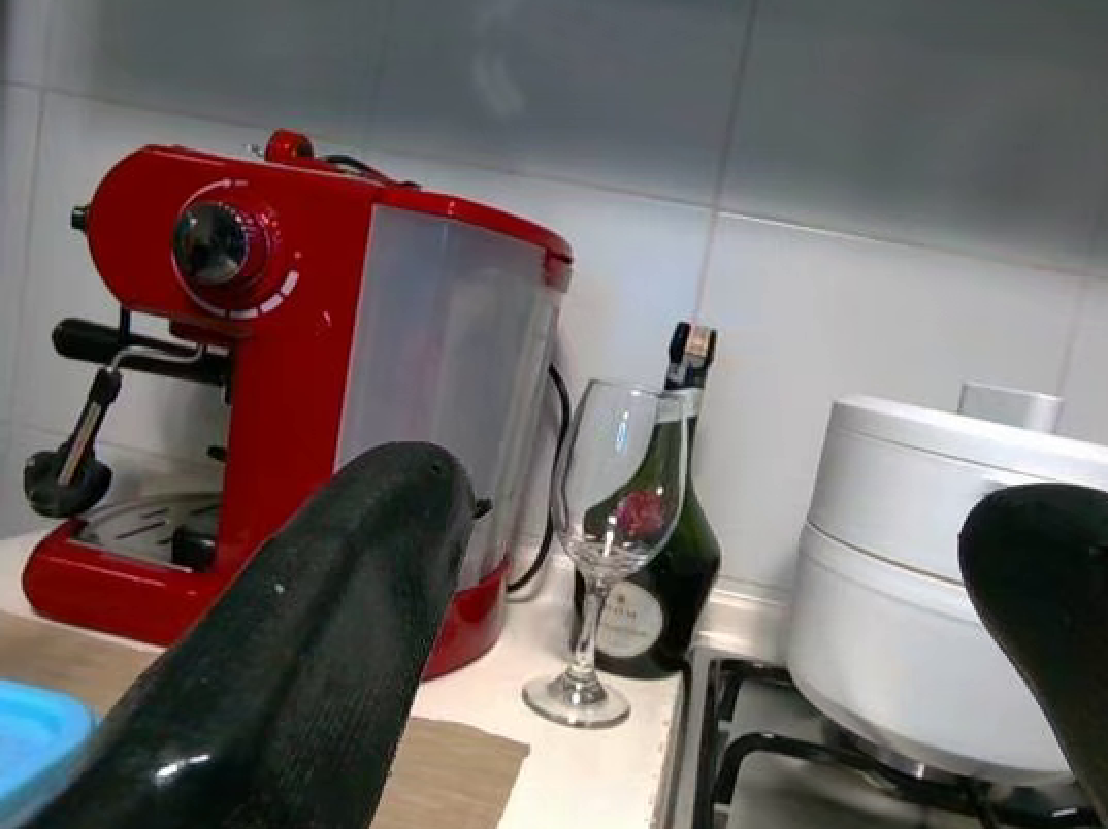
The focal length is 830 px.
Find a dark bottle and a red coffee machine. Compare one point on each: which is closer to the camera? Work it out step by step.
Dark bottle: pixel (648, 617), depth ≈ 53.3 cm
Red coffee machine: pixel (360, 308), depth ≈ 44.0 cm
Compare the depths: 44.0 < 53.3
Closer: red coffee machine
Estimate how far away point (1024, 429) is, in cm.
39.3
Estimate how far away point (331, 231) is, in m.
0.436
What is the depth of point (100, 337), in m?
0.545
